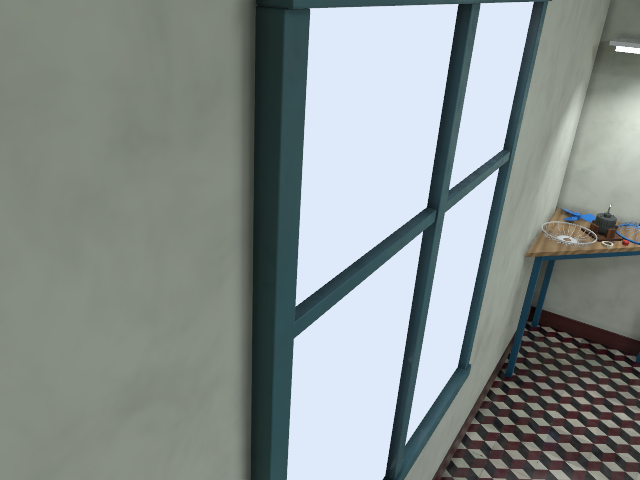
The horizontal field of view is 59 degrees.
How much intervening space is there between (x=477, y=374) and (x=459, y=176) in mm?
1487

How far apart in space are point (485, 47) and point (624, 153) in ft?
7.269

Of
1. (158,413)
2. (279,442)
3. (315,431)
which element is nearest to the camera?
(158,413)

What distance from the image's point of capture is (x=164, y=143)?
0.543 metres

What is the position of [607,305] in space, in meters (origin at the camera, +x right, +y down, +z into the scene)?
(1.746, 0.398, 3.406)

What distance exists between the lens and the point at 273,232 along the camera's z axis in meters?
0.693

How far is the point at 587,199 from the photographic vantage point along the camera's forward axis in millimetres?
3262

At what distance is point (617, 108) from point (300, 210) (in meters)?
2.856

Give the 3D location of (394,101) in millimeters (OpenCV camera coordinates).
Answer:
(125, -232, 940)

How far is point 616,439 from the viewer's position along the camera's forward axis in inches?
108.67

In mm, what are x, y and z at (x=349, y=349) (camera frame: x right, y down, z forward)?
(57, 212, 1084)

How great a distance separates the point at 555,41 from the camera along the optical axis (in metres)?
1.988

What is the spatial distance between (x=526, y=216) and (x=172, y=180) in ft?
7.342

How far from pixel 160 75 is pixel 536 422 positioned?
9.316 feet

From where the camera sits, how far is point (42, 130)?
432mm

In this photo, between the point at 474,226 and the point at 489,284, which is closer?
the point at 474,226

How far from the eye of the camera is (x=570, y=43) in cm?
225.1

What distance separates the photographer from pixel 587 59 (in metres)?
2.771

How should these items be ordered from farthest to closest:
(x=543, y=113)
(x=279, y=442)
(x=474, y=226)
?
(x=543, y=113), (x=474, y=226), (x=279, y=442)

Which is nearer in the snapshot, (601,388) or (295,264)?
(295,264)

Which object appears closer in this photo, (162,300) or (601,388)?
(162,300)

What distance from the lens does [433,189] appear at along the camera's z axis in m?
1.220

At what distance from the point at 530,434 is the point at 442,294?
1582mm
